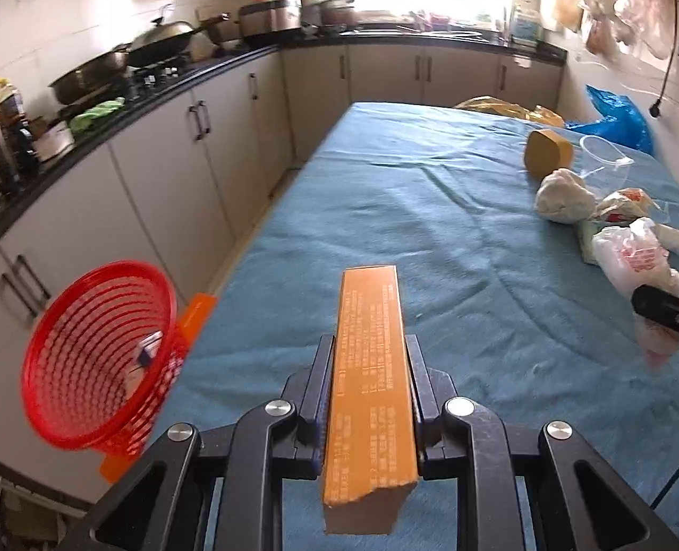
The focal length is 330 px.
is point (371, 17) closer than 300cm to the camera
yes
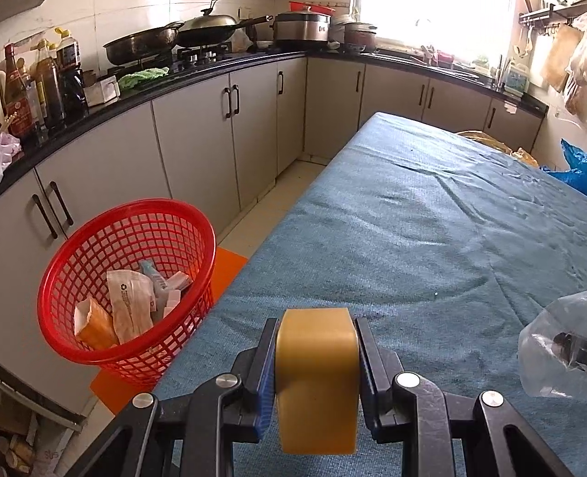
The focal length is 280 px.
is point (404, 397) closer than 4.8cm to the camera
no
